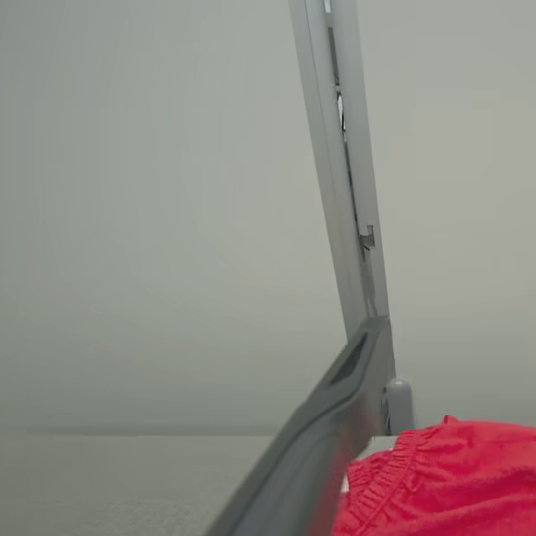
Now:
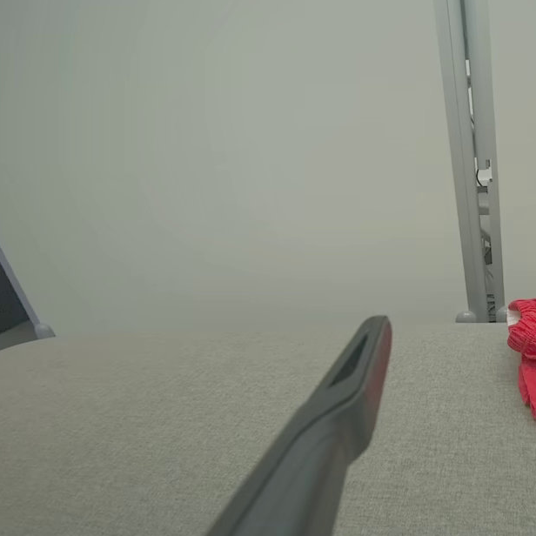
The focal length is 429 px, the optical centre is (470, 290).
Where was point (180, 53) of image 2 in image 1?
[34, 85]
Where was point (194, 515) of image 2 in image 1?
out of view
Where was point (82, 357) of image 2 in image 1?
out of view
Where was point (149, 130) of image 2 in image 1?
[2, 170]
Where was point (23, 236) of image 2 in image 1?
out of view
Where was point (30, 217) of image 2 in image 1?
out of view
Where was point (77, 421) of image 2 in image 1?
out of view
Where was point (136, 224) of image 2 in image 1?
out of view
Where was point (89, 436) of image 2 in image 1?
out of view
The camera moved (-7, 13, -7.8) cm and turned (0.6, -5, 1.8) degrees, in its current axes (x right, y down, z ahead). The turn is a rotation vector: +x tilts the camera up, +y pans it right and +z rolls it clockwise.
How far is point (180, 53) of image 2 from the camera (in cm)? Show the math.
In image 1: (34, 85)
Lens distortion: too large to triangulate
Estimated depth ≈ 65.9 cm
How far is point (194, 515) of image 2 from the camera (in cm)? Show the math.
In image 1: out of view, so can't triangulate
Estimated depth ≈ 25.4 cm
